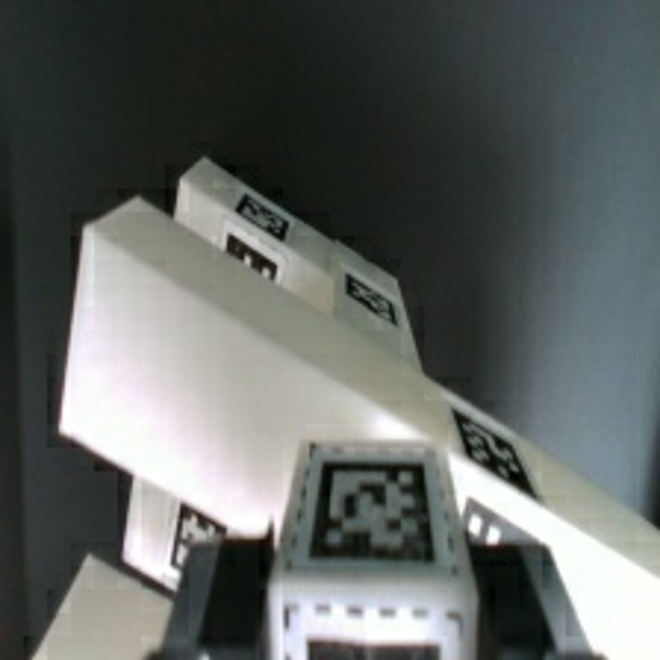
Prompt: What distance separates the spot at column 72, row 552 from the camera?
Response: 23.2 cm

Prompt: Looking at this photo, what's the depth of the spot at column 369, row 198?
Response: 20.3 cm

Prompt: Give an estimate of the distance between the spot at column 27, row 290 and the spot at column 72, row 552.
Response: 7.6 cm

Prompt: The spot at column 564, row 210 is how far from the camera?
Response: 20.4 cm

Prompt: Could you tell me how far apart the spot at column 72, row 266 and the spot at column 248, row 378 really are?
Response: 14.0 cm

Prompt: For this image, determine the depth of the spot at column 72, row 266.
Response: 20.9 cm

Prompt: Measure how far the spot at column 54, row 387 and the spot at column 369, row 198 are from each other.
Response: 15.4 cm

